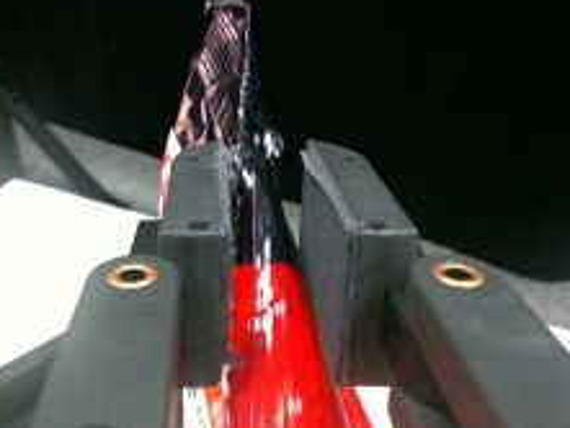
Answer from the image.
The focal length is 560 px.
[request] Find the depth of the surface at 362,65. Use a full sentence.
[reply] In this image, the depth of the surface at 362,65 is roughly 115.1 cm.
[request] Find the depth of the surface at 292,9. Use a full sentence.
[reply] In this image, the depth of the surface at 292,9 is roughly 111.3 cm.
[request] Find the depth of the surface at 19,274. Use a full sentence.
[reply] In this image, the depth of the surface at 19,274 is roughly 37.2 cm.
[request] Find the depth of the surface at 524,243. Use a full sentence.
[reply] In this image, the depth of the surface at 524,243 is roughly 130.4 cm.
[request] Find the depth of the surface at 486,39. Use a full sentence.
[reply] In this image, the depth of the surface at 486,39 is roughly 107.4 cm.
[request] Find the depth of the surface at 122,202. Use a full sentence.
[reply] In this image, the depth of the surface at 122,202 is roughly 146.5 cm.
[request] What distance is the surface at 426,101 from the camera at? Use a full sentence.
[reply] Looking through the camera, the surface at 426,101 is about 116.6 cm away.
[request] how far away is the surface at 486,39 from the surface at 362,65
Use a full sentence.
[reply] The Euclidean distance from the surface at 362,65 to the surface at 486,39 measures 23.0 cm.
